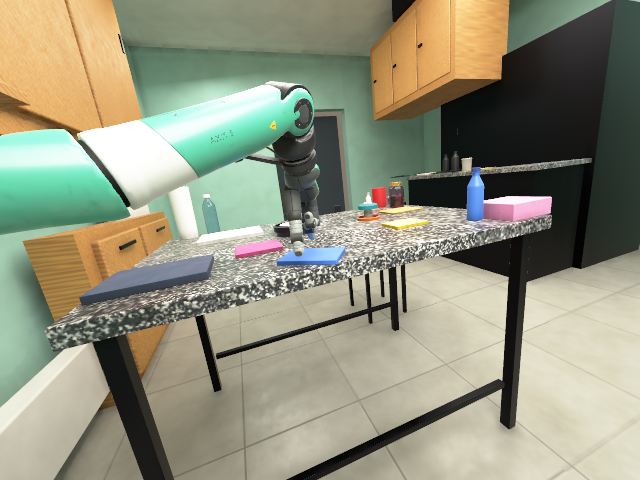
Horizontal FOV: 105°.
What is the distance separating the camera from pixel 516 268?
77.9 cm

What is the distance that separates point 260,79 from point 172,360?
12.563 feet

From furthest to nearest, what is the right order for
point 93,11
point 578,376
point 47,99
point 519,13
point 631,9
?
point 519,13
point 631,9
point 93,11
point 578,376
point 47,99

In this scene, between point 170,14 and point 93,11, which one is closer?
point 93,11

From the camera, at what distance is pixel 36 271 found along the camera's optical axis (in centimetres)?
104.9

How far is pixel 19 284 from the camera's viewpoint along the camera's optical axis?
41.63 inches

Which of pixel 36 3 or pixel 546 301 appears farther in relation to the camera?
pixel 546 301

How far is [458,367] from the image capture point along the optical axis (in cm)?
122.2

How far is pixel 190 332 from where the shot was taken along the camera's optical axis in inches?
72.22

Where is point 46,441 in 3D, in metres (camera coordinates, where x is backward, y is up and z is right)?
(-0.845, -0.695, -0.943)

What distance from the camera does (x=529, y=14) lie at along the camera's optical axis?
2900mm

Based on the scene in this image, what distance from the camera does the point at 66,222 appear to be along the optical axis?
0.22 m

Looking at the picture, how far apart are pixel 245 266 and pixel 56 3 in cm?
178.5

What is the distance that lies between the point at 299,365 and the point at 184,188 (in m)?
1.08

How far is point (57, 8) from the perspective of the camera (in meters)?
1.21

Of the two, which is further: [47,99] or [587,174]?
[587,174]

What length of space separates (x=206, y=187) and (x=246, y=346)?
3.10 metres

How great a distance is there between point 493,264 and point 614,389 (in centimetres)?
130.6

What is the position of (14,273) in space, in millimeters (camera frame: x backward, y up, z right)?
(-1044, -143, -1302)

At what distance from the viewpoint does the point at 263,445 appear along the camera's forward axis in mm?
961

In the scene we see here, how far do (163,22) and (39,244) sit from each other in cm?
311.6

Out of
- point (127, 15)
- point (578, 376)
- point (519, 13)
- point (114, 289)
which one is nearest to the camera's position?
point (114, 289)

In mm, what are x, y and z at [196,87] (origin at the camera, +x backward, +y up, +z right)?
(-3445, 2144, -1736)
